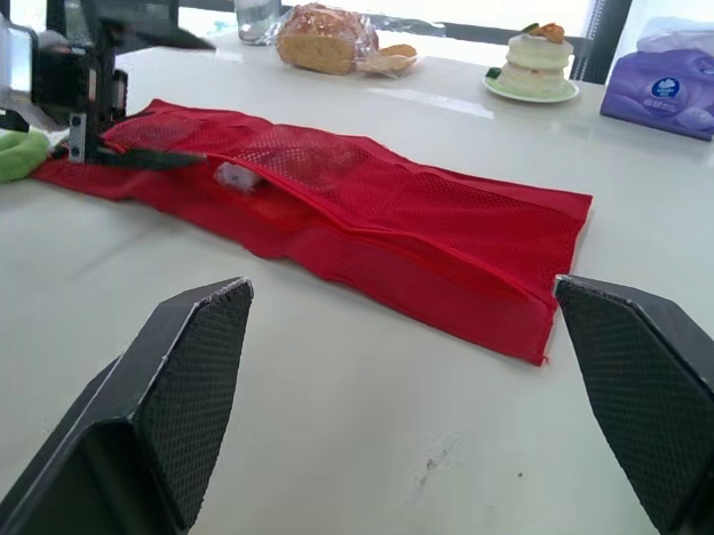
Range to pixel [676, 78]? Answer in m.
about 0.461 m

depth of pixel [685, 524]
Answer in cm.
about 6.3 cm

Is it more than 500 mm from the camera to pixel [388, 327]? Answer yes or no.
no

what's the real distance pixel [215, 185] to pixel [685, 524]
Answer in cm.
about 33.2 cm

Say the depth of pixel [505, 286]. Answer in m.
about 0.257 m

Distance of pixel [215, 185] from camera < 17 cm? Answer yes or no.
no

